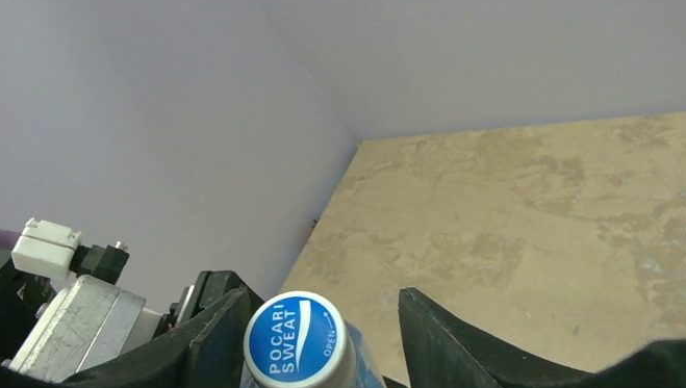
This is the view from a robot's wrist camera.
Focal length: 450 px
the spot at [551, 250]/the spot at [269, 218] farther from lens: spot at [269, 218]
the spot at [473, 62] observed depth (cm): 70
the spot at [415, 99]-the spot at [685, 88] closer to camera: spot at [685, 88]
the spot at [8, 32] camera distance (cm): 53
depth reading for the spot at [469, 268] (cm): 62
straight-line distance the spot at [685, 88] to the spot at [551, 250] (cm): 27
